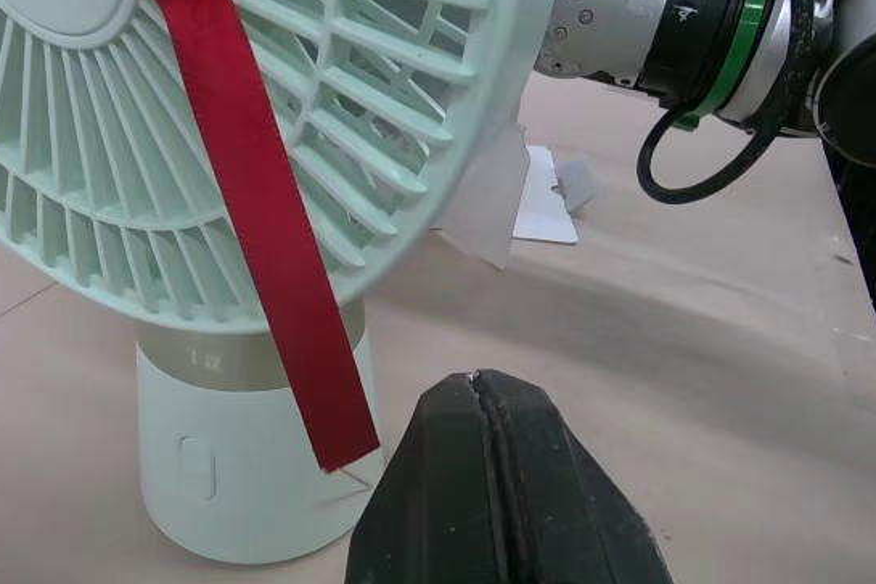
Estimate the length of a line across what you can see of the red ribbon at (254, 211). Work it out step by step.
Actual size: about 1.1 cm
Opposite edges: (230, 221), (299, 195)
Size in the image = sqrt((299 - 230)^2 + (221 - 195)^2) = 74 px
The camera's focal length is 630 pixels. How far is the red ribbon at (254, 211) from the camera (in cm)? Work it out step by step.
Distance = focal length * actual size / size in the image = 630 * 1.1 / 74 = 9.4 cm
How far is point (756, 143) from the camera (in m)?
0.27
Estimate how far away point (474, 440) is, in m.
0.07
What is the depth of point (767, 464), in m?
0.26
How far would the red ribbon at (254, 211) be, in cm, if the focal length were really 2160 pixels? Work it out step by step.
Distance = focal length * actual size / size in the image = 2160 * 1.1 / 74 = 32.1 cm
